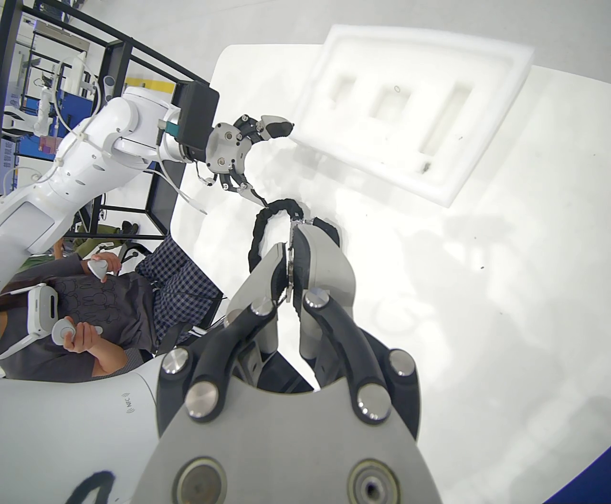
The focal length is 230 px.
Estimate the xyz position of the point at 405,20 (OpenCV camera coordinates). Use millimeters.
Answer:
(483, -947, 885)

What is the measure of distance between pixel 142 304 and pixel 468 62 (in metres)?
1.073

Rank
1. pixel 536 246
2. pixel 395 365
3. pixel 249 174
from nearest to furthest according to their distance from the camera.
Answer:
pixel 395 365, pixel 536 246, pixel 249 174

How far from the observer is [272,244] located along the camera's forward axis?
0.498 m

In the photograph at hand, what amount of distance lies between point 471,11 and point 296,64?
0.890 metres

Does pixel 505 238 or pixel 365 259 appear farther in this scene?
pixel 365 259

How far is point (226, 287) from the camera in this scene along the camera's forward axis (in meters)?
0.589

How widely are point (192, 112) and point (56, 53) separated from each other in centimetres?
462.9

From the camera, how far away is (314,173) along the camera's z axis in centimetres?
43.8

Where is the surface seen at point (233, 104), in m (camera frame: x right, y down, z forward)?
(-0.158, -0.363, 0.587)

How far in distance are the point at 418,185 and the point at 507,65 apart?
6.65 inches

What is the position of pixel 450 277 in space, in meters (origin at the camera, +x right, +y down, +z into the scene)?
(0.217, 0.047, 0.303)

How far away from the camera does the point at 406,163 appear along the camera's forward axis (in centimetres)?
31.0

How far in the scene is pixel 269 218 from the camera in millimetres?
500

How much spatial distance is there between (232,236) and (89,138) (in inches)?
13.02

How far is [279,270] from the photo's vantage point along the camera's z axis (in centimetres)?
11.2

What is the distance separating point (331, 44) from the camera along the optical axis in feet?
1.213

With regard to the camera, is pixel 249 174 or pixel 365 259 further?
pixel 249 174

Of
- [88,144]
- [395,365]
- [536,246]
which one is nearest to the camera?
[395,365]

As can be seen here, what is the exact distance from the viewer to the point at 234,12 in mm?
1538

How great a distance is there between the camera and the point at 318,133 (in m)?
0.394

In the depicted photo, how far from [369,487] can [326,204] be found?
400 mm

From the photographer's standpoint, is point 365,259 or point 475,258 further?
point 365,259
